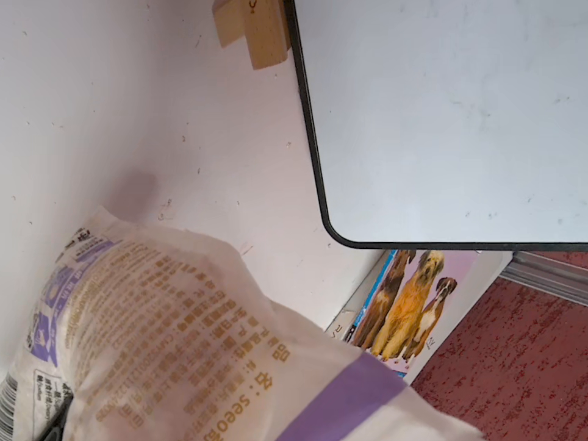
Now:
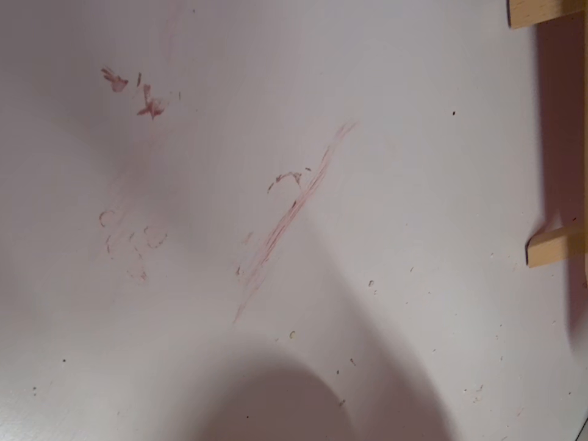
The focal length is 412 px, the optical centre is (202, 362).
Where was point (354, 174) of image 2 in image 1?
out of view
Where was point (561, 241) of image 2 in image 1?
[236, 3]
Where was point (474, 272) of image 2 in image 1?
[116, 26]
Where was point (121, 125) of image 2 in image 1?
out of view
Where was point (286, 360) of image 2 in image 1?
out of view
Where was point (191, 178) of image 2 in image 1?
out of view
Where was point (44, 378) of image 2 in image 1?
out of view
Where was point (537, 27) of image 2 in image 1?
out of view
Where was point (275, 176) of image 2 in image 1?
out of view
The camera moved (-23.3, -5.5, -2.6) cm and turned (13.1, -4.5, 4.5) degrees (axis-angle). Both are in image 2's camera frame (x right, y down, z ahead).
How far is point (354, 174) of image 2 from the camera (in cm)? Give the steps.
In image 1: out of view, so can't triangulate
Depth by eye ≈ 21.7 cm
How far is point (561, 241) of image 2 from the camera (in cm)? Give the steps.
In image 1: (236, 3)
Lens distortion: small, but non-square pixels can throw off triangulation
Depth by eye ≈ 29.8 cm
